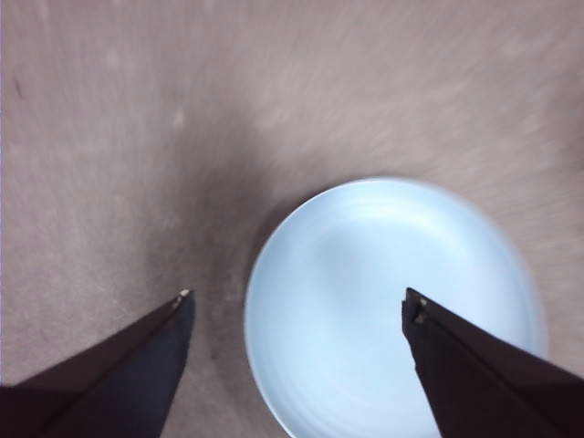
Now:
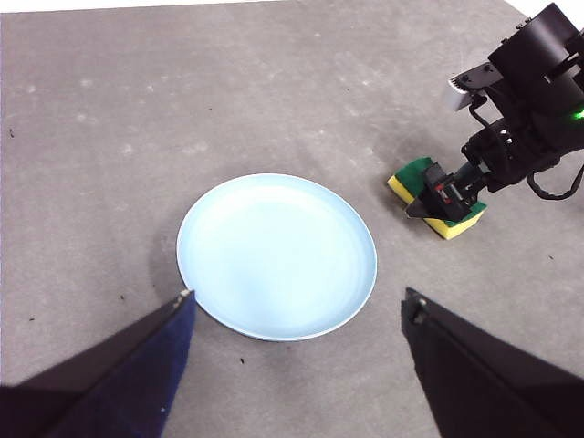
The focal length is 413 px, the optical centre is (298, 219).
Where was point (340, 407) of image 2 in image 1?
out of view
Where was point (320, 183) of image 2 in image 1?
[453, 186]
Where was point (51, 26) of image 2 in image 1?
out of view
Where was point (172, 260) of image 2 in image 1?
[236, 316]
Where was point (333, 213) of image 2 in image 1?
[474, 250]
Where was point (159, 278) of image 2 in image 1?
[219, 346]
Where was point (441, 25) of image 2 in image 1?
out of view
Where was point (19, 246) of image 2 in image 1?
[34, 285]
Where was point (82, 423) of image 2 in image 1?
on the gripper
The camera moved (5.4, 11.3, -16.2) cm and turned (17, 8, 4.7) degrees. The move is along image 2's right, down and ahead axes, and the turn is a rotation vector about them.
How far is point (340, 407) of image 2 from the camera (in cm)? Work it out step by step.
Match in image 1: out of view, so can't triangulate
Estimated depth ≈ 35.3 cm
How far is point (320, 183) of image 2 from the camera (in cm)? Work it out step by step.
Match in image 1: (453, 186)
Lens distortion: small
Corrected for the turn = (453, 186) rotated by (-17, -8, -4.7) degrees = (394, 299)
Disparity in y = 299 - 183 = 116 px
Pixels from centre = 299 - 219 = 80 px
Depth = (focal length · move down - pixels from centre · move ahead) / disparity = (413 · 11.3 - 80 · (-16.2)) / 116 = (4666.9 - (-1296)) / 116 = 5962.9 / 116 = 51.4 cm
